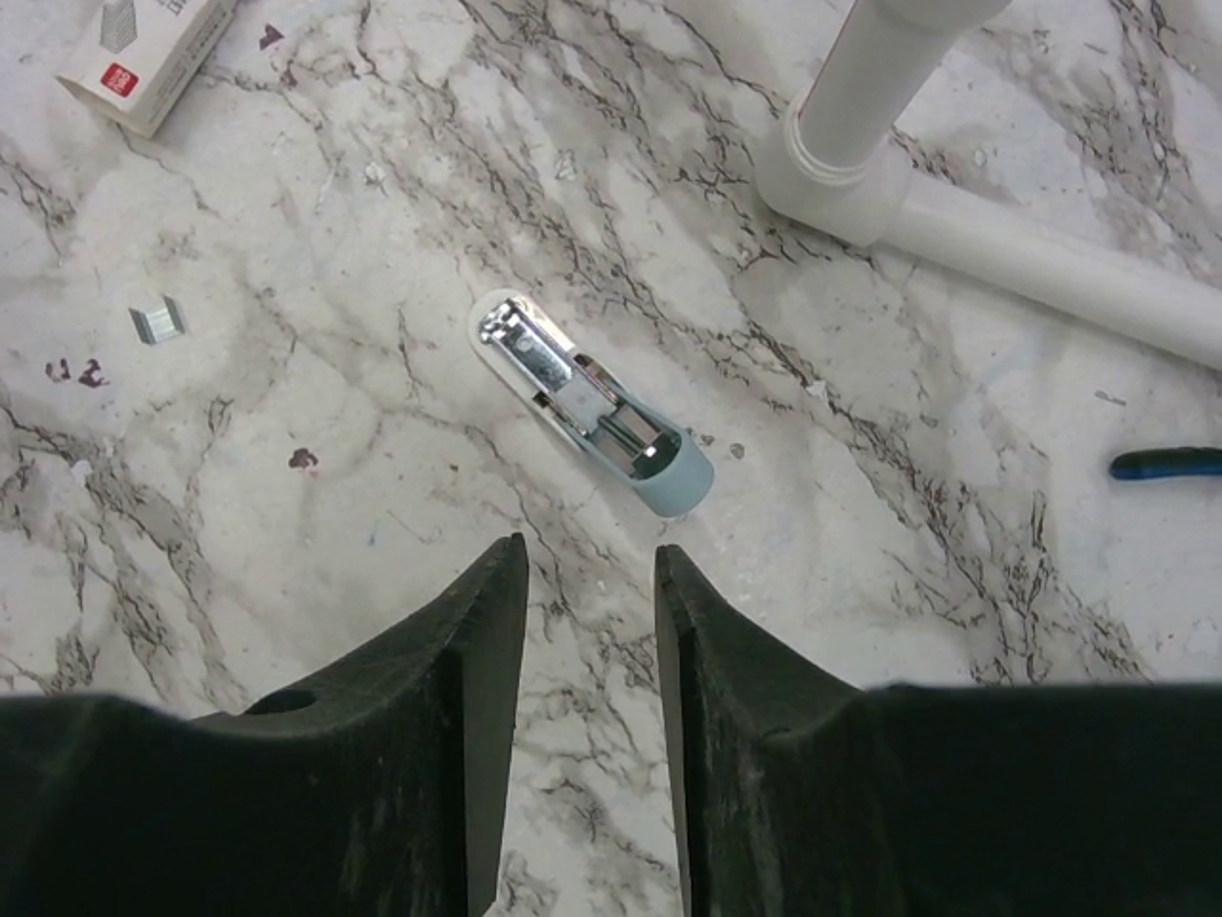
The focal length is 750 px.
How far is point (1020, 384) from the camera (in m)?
0.28
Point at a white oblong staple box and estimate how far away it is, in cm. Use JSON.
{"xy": [142, 48], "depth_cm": 24.3}
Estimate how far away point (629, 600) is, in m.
0.27
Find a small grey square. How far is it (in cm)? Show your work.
Location: (159, 325)
Endpoints: (136, 330), (180, 312)
Size in pixels = sqrt((180 - 136)**2 + (330 - 312)**2) = 48 px
Physical size ~ 1.7 cm
Depth = focal length * physical size / size in pixels = 750 * 1.7 / 48 = 26.6 cm
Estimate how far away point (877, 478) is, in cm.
27.7
